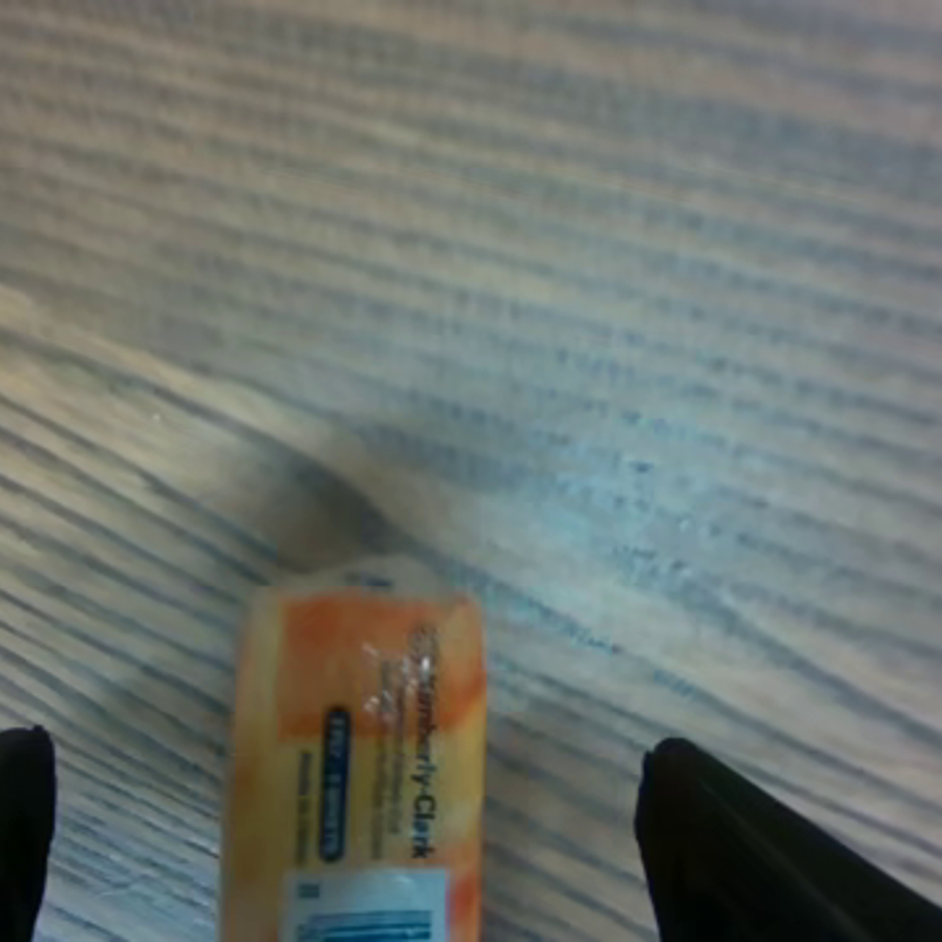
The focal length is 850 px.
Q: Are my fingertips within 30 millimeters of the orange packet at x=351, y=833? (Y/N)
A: Y.
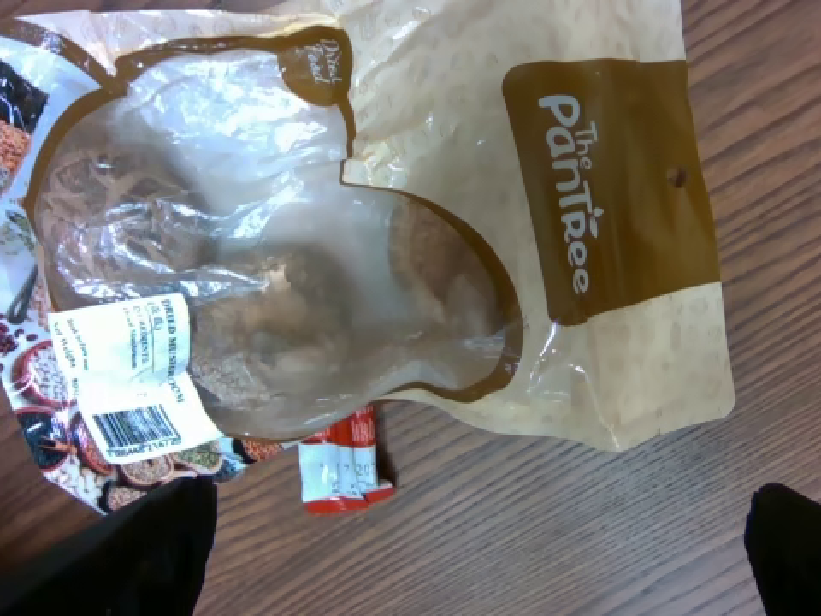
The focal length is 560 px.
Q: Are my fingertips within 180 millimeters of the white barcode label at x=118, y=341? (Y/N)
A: Y.
